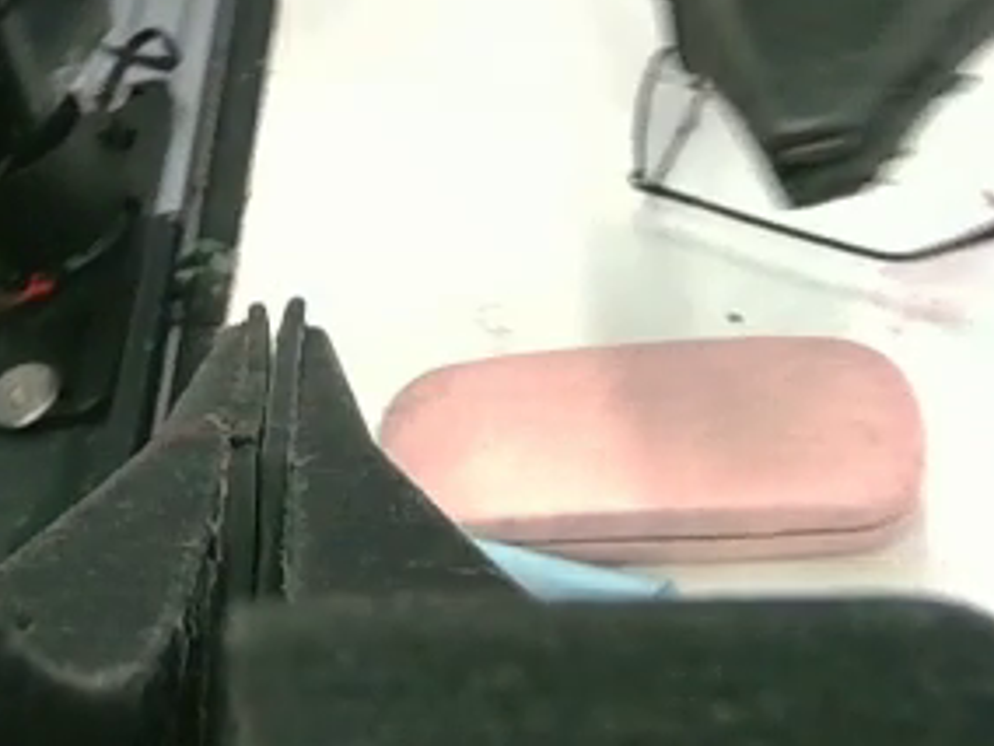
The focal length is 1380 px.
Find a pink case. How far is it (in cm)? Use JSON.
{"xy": [694, 450], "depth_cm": 38.5}
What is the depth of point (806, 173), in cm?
18.7
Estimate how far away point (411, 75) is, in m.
0.610
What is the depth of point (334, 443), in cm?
10.7
